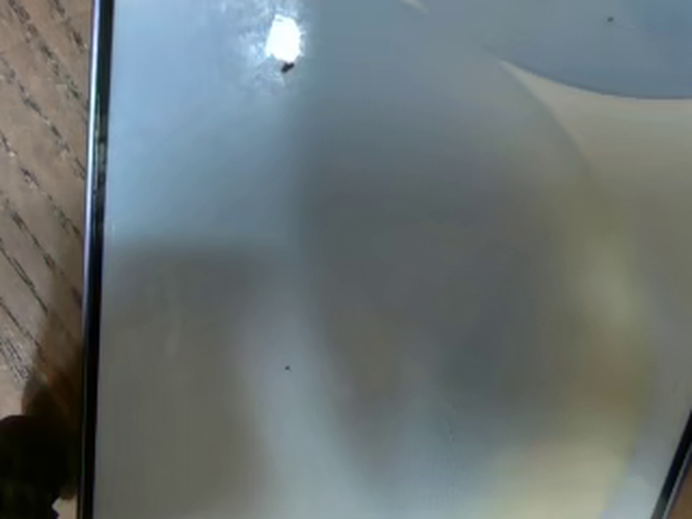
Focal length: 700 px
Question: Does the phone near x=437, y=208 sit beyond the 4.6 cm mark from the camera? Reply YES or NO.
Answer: YES.

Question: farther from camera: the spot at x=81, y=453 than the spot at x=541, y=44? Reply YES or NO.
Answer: YES.

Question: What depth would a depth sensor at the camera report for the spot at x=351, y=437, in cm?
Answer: Around 9.3 cm.

